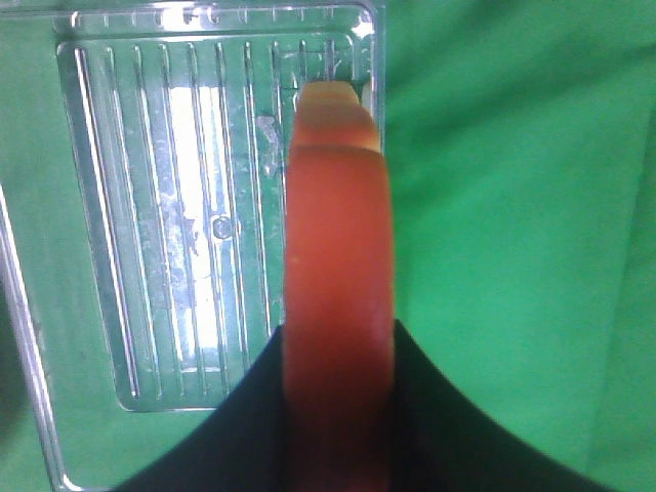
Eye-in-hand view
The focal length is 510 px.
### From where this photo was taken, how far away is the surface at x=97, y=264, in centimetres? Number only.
23.2

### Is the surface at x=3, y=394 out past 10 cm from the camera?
Yes

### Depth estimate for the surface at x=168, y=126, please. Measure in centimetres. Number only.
21.5

